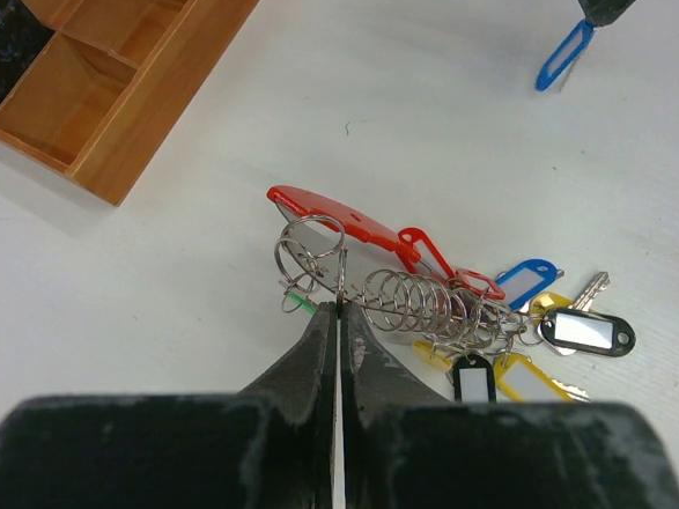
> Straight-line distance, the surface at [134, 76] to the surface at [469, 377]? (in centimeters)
About 27.9 centimeters apart.
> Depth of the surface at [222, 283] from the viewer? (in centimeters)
I'd estimate 29.4 centimeters.
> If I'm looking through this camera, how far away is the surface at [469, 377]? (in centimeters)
Approximately 24.9 centimeters.
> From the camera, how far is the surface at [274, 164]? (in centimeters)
Approximately 31.3 centimeters.
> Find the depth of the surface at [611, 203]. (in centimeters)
About 26.5 centimeters.
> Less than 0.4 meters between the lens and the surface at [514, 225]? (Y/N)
Y
